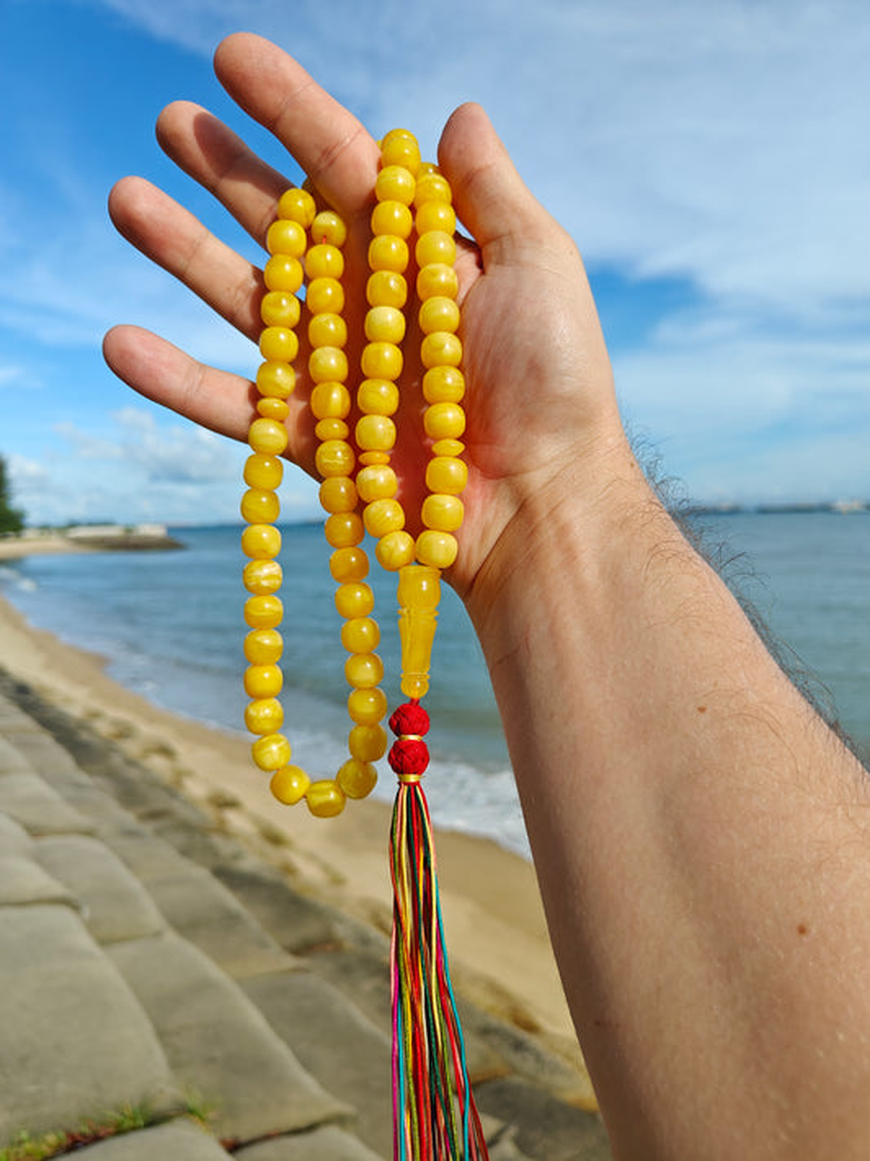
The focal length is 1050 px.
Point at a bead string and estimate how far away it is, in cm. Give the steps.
Position in the image: (355, 467)
Opposite edges: (330, 815), (389, 134)
Size in the image = √((389 − 330)² + (815 − 134)²) = 684 px
Physical size ≈ 23.0 cm
Depth = focal length × physical size ÷ size in the image = 1050 × 23.0 ÷ 684 = 35.3 cm
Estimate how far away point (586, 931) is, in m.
0.26
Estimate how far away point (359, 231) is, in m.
0.38
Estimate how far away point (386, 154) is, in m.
0.35
